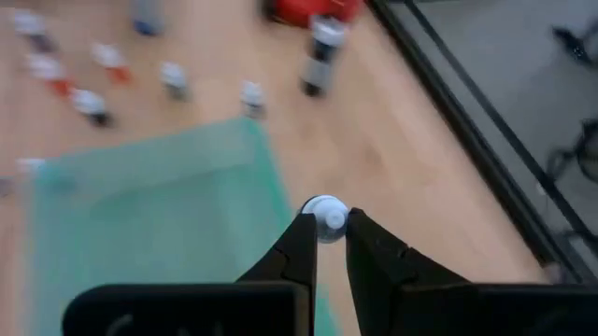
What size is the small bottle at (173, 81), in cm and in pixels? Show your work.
Actual span ≈ 4.2 cm
Endpoints: (169, 62), (178, 99)
Apparent span = √((178 − 169)² + (99 − 62)²) = 38 px
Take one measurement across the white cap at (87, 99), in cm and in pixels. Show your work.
Actual span ≈ 2.4 cm
Endpoints: (86, 114), (89, 91)
Apparent span = √((89 − 86)² + (114 − 91)²) = 23 px
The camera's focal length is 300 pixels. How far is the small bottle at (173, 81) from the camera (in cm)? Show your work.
Depth = focal length × actual span ÷ apparent span = 300 × 4.2 ÷ 38 = 33.2 cm
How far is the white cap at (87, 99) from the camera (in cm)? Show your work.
Depth = focal length × actual span ÷ apparent span = 300 × 2.4 ÷ 23 = 31.3 cm
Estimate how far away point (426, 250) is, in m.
0.30
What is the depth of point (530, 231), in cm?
32.0
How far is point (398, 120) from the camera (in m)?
0.38
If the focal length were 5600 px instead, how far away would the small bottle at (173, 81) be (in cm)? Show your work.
Depth = focal length × actual span ÷ apparent span = 5600 × 4.2 ÷ 38 = 618.9 cm
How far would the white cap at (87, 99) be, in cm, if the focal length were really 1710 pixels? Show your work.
Depth = focal length × actual span ÷ apparent span = 1710 × 2.4 ÷ 23 = 178.4 cm
